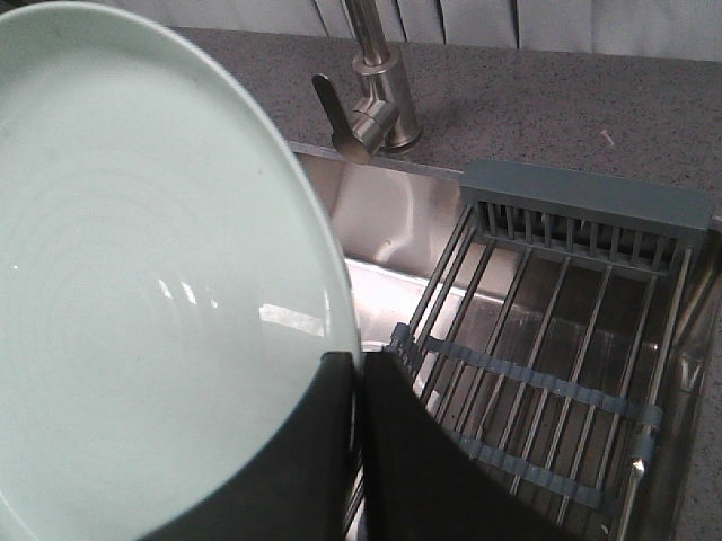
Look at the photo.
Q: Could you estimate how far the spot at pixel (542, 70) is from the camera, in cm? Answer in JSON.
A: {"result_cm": 55.8}
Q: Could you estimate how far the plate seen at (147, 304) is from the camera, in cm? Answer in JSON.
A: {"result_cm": 18.4}
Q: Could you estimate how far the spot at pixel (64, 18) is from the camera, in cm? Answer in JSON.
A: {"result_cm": 16.4}
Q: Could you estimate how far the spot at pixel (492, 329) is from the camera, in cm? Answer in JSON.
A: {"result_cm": 48.1}
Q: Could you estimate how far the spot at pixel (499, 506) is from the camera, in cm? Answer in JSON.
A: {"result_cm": 6.5}
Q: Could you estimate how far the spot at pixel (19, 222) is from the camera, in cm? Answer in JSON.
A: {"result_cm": 19.0}
